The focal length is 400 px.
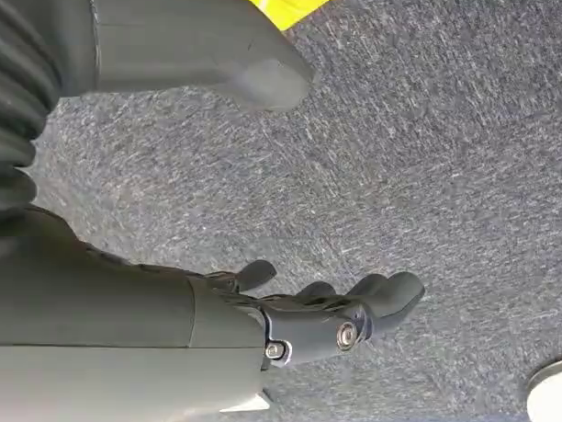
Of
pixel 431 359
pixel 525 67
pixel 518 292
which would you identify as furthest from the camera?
pixel 431 359

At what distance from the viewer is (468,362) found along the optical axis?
77.0cm

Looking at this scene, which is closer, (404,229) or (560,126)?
(560,126)

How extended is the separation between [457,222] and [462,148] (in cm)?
13.1

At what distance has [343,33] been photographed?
55.3cm

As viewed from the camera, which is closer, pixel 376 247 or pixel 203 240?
pixel 376 247

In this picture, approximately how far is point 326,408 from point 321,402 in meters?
0.025

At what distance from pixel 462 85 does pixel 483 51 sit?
0.166ft

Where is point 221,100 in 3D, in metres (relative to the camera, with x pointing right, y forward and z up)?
(-0.098, 0.681, 0.186)

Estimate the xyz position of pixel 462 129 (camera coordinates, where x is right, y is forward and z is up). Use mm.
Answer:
(266, 559, 120)

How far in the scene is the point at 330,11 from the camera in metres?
0.544

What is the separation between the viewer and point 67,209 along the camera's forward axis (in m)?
0.979

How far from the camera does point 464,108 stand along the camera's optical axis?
1.785 feet

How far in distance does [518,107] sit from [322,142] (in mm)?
291

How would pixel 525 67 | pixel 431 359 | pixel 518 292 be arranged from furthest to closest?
pixel 431 359
pixel 518 292
pixel 525 67

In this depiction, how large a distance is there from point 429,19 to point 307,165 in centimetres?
29.1

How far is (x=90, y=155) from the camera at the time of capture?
0.856 metres

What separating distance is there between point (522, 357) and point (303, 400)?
1.780 ft

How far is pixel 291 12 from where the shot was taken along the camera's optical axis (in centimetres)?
56.3

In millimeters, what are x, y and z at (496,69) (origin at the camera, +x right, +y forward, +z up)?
(288, 504, 189)

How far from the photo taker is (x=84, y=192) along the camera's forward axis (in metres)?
0.923

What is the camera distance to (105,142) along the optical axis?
0.823m

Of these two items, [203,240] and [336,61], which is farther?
[203,240]
